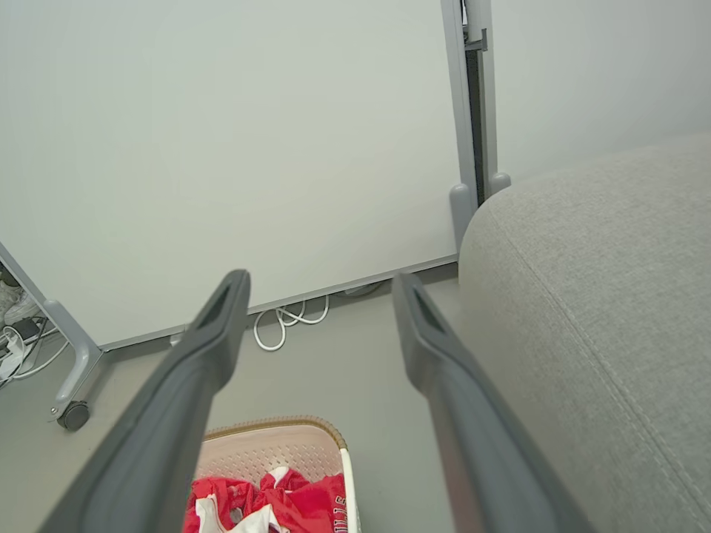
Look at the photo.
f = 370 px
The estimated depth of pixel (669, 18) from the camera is 60.1 centimetres.
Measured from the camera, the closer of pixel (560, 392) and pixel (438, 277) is pixel (560, 392).
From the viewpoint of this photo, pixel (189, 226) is 71.5 centimetres away.
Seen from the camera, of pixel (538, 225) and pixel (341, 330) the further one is pixel (341, 330).
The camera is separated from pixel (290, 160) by 66.9 centimetres.
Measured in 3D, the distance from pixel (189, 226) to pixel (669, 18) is 93.1 centimetres.
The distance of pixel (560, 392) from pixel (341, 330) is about 58.4 centimetres.
